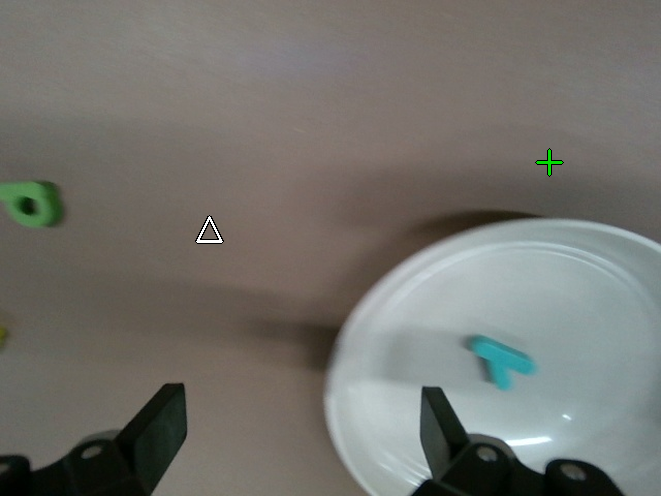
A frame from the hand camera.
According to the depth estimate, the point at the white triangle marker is 21.3 cm from the camera.
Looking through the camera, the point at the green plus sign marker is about 18.7 cm away.
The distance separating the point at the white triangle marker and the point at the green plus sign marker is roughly 17.3 cm.
